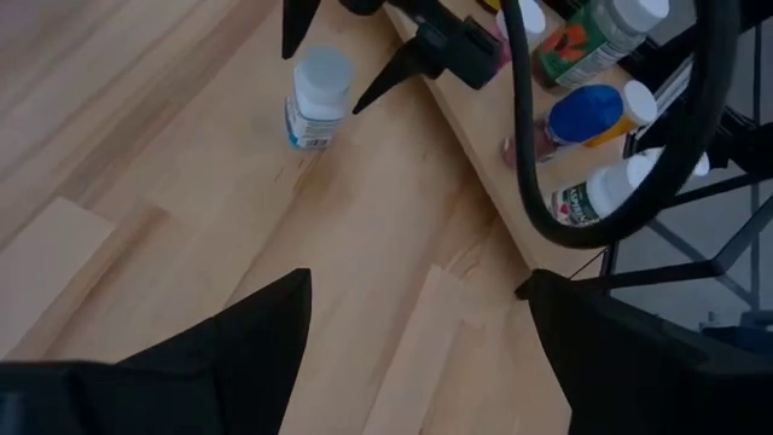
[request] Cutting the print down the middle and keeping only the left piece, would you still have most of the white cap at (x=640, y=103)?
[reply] No.
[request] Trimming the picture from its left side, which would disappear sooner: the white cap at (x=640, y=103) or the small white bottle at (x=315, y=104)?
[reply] The small white bottle.
